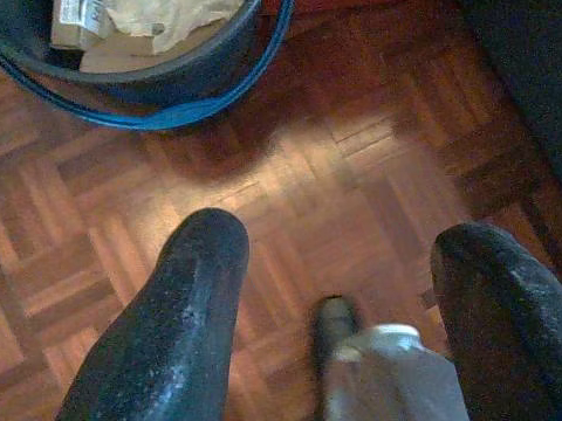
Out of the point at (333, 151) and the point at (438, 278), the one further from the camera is the point at (333, 151).
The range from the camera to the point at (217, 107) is 47.1cm.
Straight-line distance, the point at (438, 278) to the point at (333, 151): 55.4cm.
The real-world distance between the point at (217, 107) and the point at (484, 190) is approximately 38.5cm.
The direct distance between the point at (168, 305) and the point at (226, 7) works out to 48.2cm.
